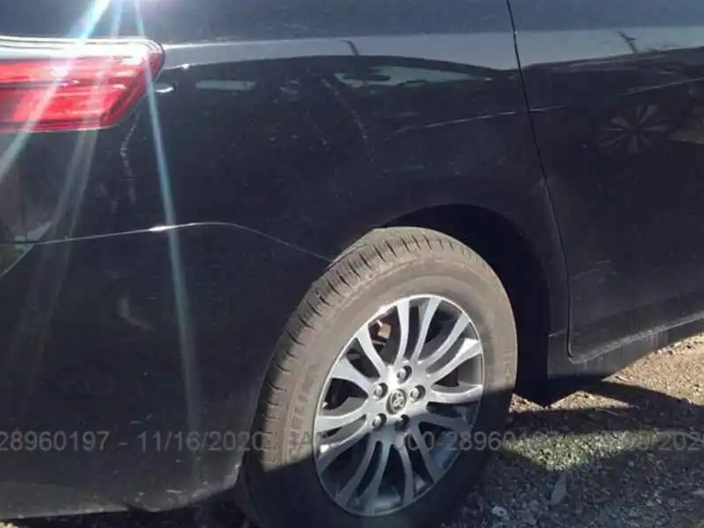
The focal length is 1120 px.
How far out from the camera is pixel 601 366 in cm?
305

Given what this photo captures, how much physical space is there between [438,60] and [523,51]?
0.27 metres

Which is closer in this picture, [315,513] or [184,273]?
[184,273]

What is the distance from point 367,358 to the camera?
2.59 m

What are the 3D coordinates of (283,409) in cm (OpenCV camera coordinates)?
(-14, 30, 243)

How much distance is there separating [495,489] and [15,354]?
1501 mm

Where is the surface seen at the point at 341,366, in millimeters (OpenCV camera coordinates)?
(-23, 221, 2541)

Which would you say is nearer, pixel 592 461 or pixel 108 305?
pixel 108 305

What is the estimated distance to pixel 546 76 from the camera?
260cm

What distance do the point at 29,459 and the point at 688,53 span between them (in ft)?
6.20

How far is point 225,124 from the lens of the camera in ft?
6.97

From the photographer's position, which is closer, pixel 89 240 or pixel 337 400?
pixel 89 240

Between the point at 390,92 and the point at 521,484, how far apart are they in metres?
1.30

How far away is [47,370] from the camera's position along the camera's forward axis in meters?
2.10

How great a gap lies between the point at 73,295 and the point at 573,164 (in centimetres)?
126

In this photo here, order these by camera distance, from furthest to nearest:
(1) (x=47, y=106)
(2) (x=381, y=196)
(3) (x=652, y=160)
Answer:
(3) (x=652, y=160) > (2) (x=381, y=196) > (1) (x=47, y=106)

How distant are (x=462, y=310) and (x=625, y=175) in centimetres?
57

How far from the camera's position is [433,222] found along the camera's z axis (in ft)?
8.53

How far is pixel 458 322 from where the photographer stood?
2708mm

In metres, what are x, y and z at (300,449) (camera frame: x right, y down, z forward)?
(-0.11, 0.39, 2.50)

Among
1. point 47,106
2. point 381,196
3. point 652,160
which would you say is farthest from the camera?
point 652,160

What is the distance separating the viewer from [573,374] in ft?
9.83

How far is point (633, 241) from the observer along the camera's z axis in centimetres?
295
